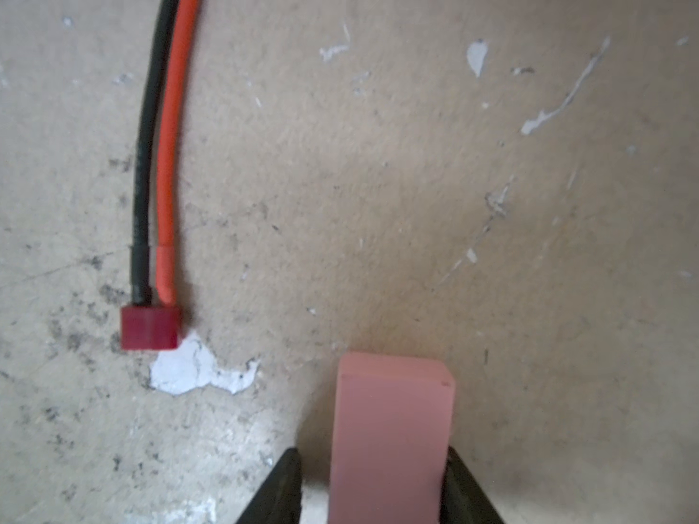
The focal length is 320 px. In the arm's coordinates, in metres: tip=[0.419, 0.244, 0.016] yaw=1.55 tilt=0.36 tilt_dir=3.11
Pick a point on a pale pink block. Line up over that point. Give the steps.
Pale pink block: at (395, 394)
Going straight down, the gripper lands at: (363, 469)
Offset right in the picture ≈ 0.007 m
Offset up in the picture ≈ 0.027 m
Picture right, in the arm's axes = (cos(yaw), sin(yaw)) = (cos(1.55), sin(1.55)) = (0.021, 1.000)
Picture up, in the arm's axes = (-sin(yaw), cos(yaw)) = (-1.000, 0.021)
Move = offset right × picture right + offset up × picture up = 0.007 × (0.021, 1.000) + 0.027 × (-1.000, 0.021) = (-0.027, 0.008) m
Goal = tip + move = (0.419, 0.244) + (-0.027, 0.008) = (0.392, 0.252) m
Length of the move = √((-0.027)² + 0.008²) = 0.028 m
Lined up already (within 0.02 m)? 0.028 ≥ 0.02, so no
